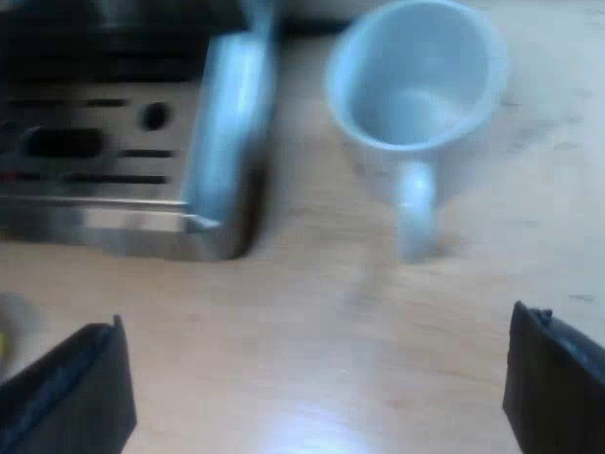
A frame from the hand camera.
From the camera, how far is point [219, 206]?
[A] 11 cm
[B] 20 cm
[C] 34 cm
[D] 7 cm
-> C
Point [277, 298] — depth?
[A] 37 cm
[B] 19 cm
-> A
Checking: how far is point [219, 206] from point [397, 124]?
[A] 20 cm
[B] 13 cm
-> B
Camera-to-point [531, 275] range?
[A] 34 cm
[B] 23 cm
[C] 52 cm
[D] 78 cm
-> A
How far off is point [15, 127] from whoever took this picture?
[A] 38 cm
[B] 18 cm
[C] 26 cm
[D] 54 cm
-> A
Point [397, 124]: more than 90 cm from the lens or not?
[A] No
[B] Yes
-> A
